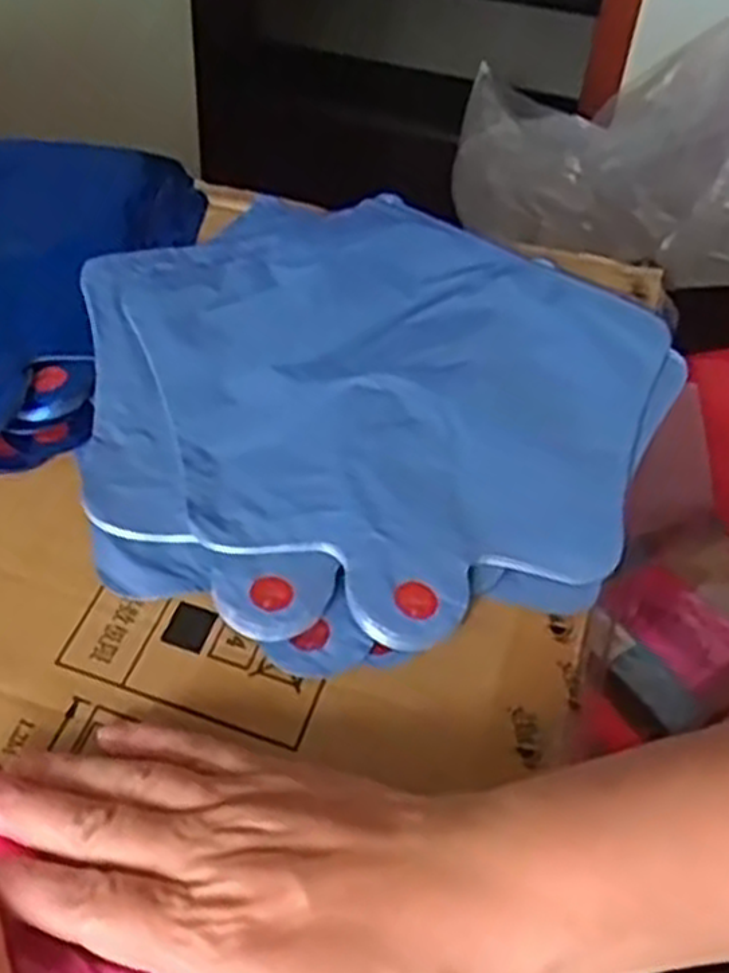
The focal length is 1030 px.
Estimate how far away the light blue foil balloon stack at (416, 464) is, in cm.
44.0
